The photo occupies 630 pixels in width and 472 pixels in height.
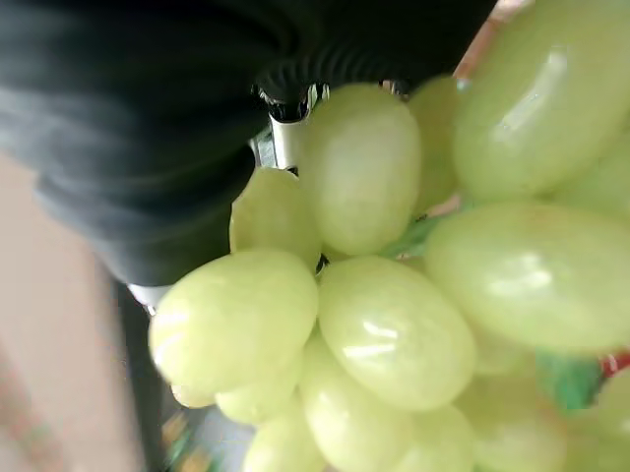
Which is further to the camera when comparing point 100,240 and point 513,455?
point 513,455

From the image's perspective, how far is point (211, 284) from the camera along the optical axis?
0.212 ft

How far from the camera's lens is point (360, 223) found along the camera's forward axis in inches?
2.80

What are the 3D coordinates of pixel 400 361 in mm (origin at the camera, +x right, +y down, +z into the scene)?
(20, 22, 63)

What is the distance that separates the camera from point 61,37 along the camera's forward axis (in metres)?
0.038

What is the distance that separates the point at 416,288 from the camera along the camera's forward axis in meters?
0.068

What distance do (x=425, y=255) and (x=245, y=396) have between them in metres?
0.057

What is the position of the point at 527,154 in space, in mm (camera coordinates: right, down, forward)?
(45, -19, 62)

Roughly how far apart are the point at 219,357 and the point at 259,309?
1.2 cm

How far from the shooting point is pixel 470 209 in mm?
72

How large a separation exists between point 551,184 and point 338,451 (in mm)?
75

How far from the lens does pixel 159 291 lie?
0.242 feet

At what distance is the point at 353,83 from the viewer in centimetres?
7.7

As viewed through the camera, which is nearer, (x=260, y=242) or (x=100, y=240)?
(x=100, y=240)

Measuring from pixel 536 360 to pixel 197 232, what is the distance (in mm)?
95

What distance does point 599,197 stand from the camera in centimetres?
6.2

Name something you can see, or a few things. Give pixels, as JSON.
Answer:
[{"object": "green grapes", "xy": [394, 324]}]
